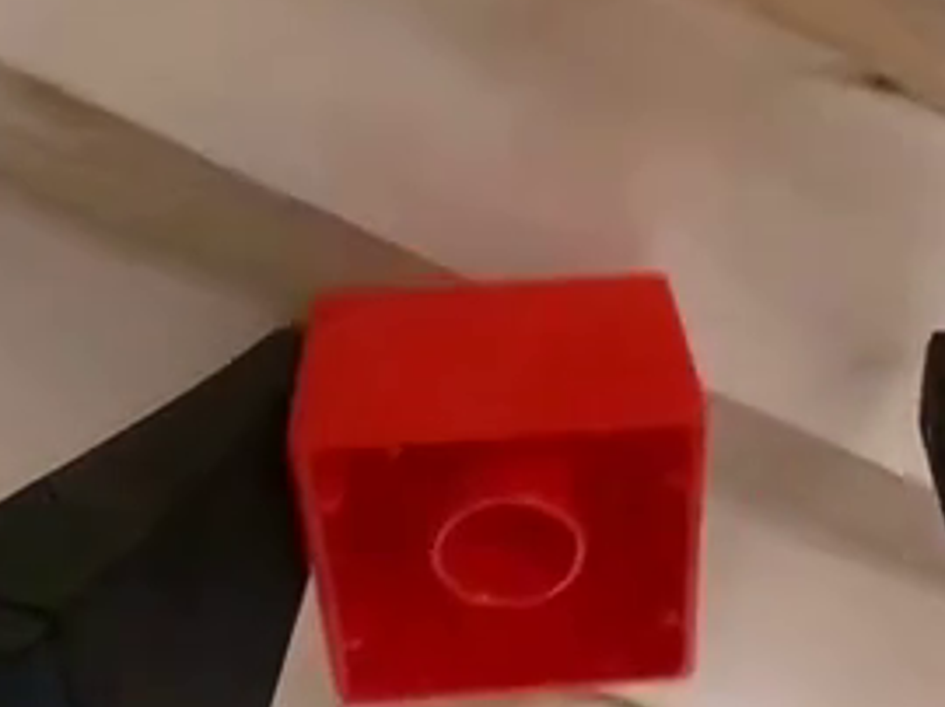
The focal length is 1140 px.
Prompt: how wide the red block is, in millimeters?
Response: 32

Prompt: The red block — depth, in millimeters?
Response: 92

